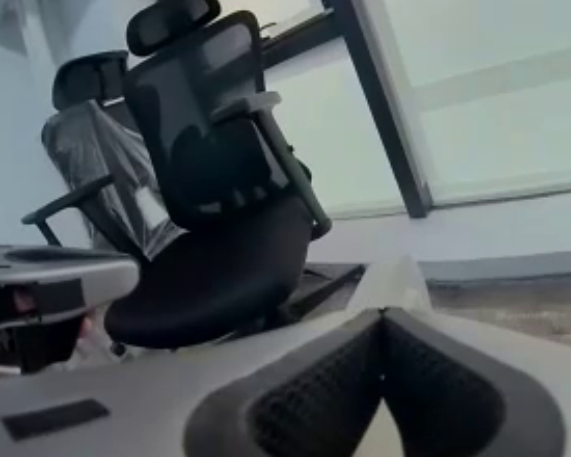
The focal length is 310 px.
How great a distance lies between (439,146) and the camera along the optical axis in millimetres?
1026

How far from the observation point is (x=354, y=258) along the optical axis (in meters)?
1.172

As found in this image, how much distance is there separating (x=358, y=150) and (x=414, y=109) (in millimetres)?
300

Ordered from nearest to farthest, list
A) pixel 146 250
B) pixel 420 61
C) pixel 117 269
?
1. pixel 117 269
2. pixel 420 61
3. pixel 146 250

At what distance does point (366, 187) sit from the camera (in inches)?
52.09

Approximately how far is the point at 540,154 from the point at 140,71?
4.591ft

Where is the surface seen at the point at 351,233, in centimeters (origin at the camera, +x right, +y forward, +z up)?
(27.8, 132.9, -2.7)

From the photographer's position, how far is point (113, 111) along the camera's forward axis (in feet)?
3.522

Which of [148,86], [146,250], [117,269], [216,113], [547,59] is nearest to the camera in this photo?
[117,269]

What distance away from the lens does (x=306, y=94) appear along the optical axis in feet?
3.973

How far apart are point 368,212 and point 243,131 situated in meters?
0.714

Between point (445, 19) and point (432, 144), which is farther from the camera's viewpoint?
point (432, 144)

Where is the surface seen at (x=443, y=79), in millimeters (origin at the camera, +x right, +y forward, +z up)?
(513, 869, 491)

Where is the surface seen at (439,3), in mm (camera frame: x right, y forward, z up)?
(446, 723, 696)

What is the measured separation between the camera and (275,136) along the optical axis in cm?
63.7

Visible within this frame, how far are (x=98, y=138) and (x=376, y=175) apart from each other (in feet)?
3.454

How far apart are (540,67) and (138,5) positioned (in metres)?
1.729

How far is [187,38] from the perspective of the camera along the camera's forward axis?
0.899 m

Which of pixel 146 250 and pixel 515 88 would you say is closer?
pixel 515 88

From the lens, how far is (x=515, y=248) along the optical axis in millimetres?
762

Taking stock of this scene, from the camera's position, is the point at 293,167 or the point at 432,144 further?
the point at 432,144

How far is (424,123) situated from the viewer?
39.66 inches

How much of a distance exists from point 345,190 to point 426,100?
0.566m
